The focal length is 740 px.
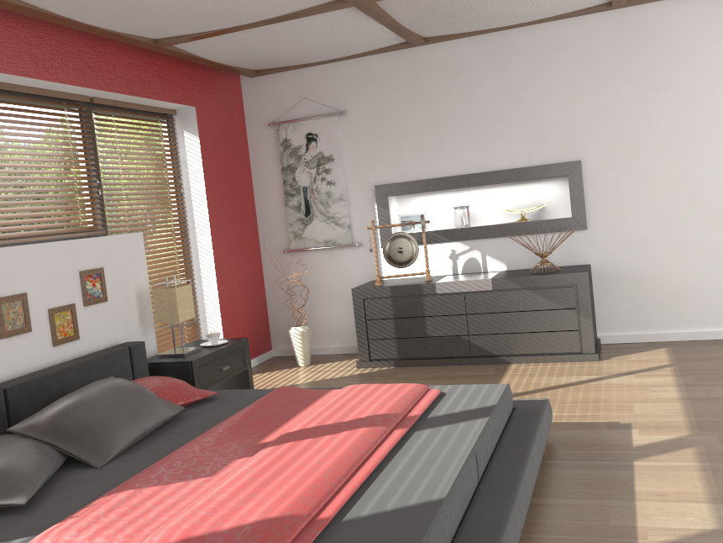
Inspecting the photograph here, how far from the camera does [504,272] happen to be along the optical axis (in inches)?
219

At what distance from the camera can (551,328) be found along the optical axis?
5.17 meters

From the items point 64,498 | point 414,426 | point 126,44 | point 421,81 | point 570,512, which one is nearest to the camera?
point 64,498

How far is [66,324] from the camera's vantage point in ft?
13.1

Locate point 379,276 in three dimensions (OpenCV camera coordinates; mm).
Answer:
(140, 35, 5697)

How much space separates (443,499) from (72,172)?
3.32 m

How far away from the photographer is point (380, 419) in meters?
2.95

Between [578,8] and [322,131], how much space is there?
2182mm

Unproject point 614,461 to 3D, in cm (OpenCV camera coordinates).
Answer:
(108, 81, 323)

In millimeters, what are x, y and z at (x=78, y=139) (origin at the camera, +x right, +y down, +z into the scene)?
(-1771, -827, 4598)

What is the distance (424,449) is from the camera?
106 inches

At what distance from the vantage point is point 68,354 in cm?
399

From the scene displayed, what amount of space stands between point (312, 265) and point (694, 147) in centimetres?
304

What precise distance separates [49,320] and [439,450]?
7.52 ft

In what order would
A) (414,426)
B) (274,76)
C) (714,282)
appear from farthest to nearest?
(274,76) > (714,282) > (414,426)

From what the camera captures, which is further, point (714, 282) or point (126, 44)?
point (714, 282)

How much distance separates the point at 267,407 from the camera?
3.38 m

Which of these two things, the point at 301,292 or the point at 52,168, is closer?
the point at 52,168

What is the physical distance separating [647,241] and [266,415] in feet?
11.2

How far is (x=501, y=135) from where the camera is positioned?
567cm

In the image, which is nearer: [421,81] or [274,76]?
[421,81]

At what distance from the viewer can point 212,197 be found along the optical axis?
574cm

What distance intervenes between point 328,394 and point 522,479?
115 centimetres
